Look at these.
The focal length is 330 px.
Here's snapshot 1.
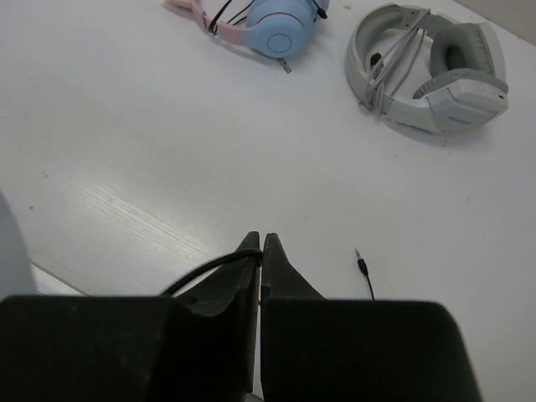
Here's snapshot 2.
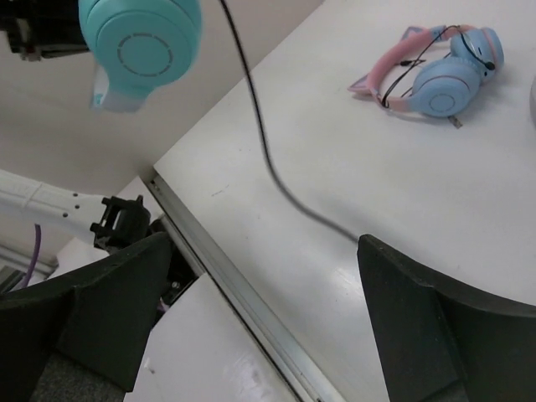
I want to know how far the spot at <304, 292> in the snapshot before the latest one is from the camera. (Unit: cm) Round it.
8 centimeters
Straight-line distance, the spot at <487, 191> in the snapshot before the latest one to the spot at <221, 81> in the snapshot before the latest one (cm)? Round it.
40 centimeters
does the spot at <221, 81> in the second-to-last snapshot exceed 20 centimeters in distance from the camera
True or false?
true
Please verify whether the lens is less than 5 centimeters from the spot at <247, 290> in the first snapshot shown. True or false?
false
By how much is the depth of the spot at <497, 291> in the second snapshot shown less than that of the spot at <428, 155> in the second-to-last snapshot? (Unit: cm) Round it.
12 centimeters
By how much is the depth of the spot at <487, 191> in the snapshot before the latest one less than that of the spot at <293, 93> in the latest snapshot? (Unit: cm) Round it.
25 centimeters
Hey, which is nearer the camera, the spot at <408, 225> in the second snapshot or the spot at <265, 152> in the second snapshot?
the spot at <408, 225> in the second snapshot
